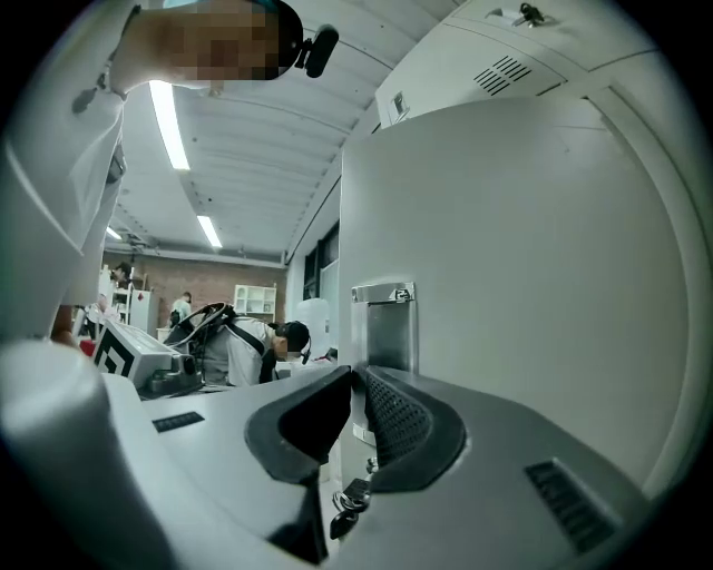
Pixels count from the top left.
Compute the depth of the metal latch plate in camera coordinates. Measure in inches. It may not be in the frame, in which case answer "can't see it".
4.2
